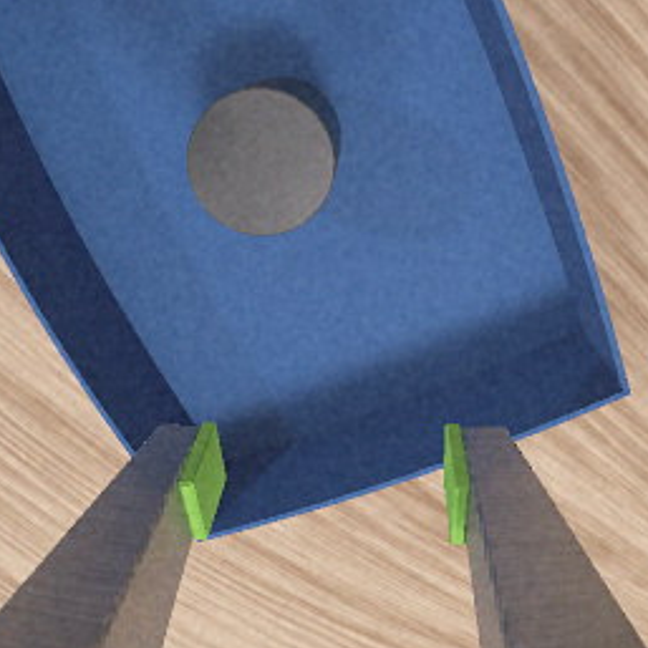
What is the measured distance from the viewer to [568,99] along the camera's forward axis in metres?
0.167

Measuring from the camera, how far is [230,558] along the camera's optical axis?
260 millimetres

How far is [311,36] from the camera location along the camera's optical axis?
16.3cm

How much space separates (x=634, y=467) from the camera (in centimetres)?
22.7

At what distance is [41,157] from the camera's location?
18.4 cm

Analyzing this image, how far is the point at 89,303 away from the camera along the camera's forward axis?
18.8 centimetres

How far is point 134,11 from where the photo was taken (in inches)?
6.37

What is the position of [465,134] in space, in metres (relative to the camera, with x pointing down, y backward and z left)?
(-0.054, -0.172, -0.040)

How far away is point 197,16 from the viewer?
0.531 feet
